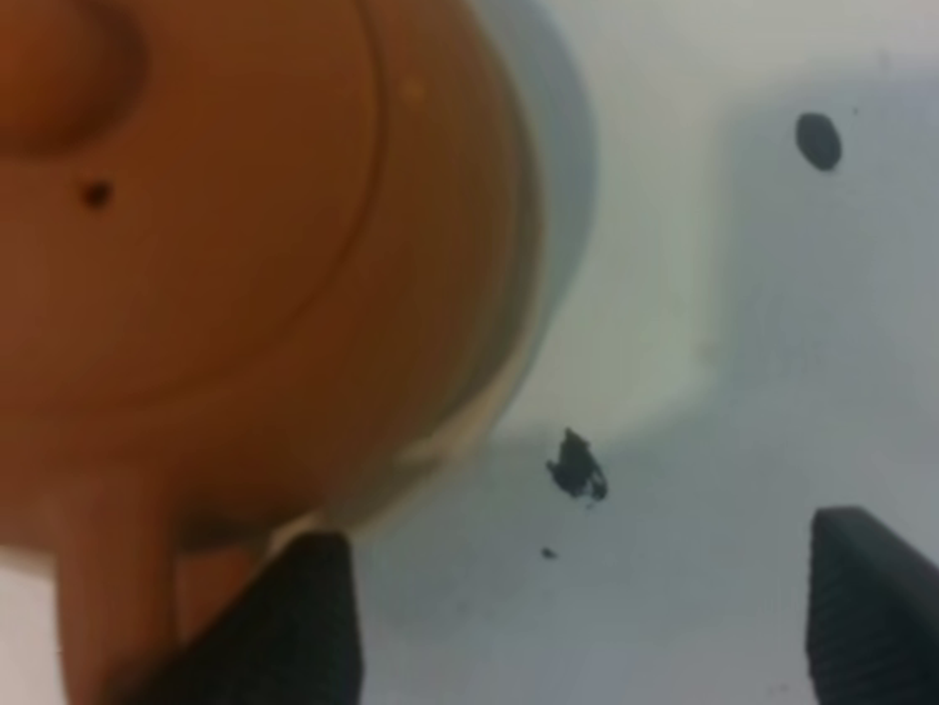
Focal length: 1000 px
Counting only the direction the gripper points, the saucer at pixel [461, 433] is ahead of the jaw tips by 1.5 in.
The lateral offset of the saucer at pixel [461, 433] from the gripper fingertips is 0.6 in to the left.
